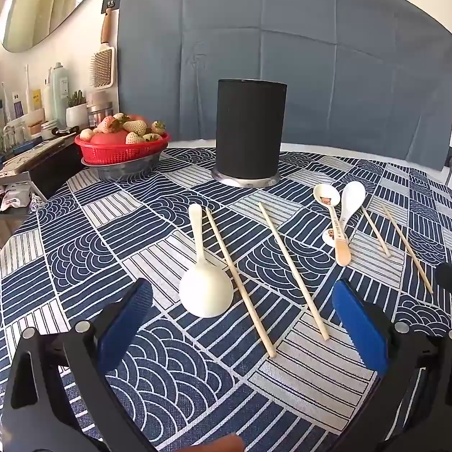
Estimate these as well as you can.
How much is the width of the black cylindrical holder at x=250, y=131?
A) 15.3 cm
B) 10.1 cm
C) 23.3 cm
B

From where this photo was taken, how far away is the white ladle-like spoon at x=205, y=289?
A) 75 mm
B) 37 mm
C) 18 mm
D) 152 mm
D

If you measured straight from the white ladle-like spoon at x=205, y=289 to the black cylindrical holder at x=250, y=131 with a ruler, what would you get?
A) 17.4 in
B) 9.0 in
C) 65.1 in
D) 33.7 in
B

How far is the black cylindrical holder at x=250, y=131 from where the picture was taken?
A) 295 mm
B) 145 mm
A

